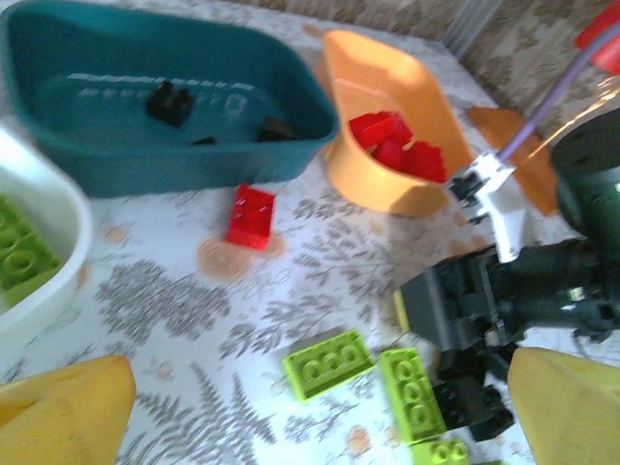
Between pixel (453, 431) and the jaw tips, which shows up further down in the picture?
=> pixel (453, 431)
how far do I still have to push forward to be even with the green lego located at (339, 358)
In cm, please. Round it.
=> 14 cm
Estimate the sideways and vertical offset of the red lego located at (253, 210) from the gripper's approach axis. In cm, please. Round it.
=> 5 cm left and 4 cm down
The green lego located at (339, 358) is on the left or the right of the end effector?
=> right
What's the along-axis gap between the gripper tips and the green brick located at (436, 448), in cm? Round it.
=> 9 cm
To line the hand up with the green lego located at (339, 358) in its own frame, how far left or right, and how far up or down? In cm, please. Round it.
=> 2 cm right and 13 cm down
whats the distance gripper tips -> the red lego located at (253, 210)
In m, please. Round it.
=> 0.22 m
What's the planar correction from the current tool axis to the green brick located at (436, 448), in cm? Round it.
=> 8 cm right and 17 cm down
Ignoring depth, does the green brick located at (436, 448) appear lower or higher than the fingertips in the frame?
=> lower
